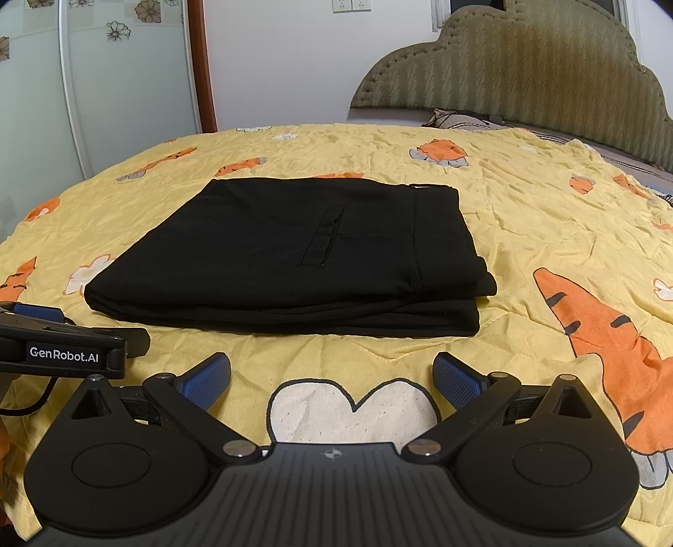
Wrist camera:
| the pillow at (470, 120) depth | 0.98 metres |
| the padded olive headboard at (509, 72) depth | 0.98 metres |
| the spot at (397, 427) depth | 0.13 metres |
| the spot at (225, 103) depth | 1.35 metres |
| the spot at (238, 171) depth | 0.44 metres |
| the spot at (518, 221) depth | 0.27 metres |
